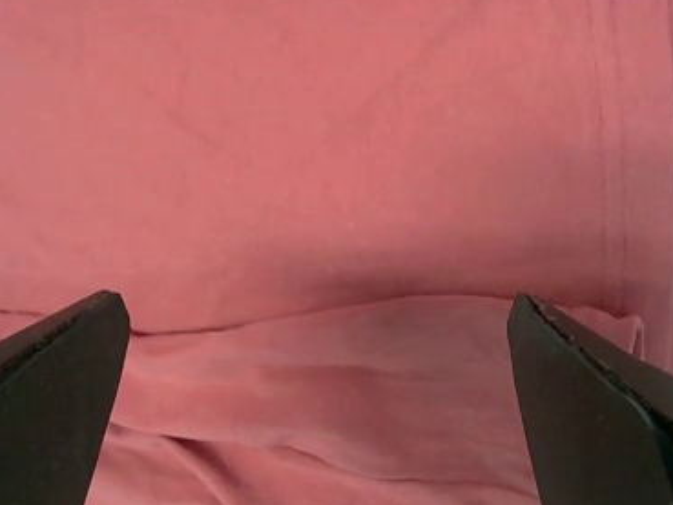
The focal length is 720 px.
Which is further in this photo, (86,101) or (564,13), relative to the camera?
(86,101)

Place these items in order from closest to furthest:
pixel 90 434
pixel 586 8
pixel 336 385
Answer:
pixel 90 434, pixel 586 8, pixel 336 385

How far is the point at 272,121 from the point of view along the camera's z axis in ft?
0.80

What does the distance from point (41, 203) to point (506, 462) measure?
199 mm

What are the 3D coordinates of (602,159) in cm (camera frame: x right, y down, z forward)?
(8.2, -2.9, 21.6)

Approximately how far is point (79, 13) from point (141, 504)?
0.20 m

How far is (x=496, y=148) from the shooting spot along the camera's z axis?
225 millimetres

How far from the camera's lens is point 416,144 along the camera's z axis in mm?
232

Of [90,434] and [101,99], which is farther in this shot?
[101,99]

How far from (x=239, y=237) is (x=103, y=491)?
13.2 cm

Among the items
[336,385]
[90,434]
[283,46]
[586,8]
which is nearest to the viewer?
[90,434]

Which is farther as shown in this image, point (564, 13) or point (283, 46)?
point (283, 46)

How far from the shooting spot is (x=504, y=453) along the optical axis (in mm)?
251

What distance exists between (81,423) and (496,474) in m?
0.17

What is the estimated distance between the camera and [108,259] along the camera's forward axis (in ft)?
0.89

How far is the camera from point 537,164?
22.3 centimetres

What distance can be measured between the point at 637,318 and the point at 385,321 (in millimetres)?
81

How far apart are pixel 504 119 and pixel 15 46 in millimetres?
183

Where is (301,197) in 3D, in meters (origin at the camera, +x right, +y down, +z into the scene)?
(-0.012, -0.019, 0.249)

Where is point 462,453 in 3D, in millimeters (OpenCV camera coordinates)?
(45, 71, 255)

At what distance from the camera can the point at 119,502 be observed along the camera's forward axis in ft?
1.00

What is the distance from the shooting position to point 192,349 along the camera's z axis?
0.27 m

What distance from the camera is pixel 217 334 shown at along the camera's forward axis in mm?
264
